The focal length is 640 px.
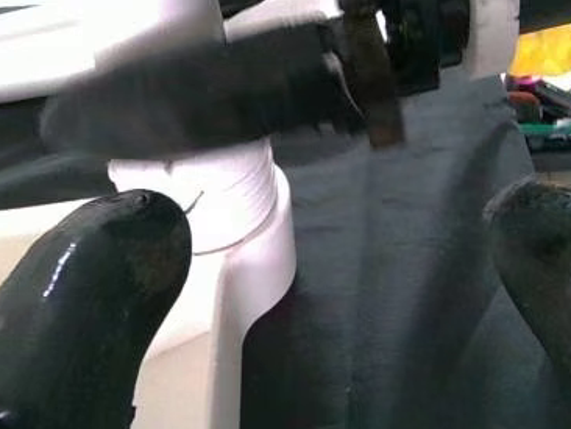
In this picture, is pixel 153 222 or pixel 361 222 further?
pixel 361 222

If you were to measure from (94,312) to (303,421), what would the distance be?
158 mm

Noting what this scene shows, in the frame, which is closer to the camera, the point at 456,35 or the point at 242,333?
the point at 456,35

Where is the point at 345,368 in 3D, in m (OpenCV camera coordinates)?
(0.021, 0.054, 0.228)

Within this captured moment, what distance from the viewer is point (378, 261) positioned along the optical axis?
0.26 metres

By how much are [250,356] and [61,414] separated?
0.18 m

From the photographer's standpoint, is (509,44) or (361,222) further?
(361,222)

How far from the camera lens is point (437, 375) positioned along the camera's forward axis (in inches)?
8.69

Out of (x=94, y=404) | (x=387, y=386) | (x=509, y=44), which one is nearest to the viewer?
(x=94, y=404)

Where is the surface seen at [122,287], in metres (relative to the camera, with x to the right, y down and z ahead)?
(-0.020, 0.009, 0.077)

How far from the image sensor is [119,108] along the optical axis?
0.15 metres

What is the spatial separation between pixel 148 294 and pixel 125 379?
12mm

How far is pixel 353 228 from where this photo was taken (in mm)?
279

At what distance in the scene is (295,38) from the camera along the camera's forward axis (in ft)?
0.46

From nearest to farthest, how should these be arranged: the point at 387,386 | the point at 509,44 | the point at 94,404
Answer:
the point at 94,404 < the point at 509,44 < the point at 387,386

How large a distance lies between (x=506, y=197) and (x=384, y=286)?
0.505ft

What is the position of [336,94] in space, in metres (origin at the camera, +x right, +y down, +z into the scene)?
(0.011, -0.027, 0.143)

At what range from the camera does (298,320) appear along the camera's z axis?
247 mm

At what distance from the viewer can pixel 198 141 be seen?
0.15 m

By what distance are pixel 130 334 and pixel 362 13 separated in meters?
0.09

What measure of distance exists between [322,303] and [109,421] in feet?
0.60

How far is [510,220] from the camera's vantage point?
93mm

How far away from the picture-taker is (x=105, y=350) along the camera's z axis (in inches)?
2.79
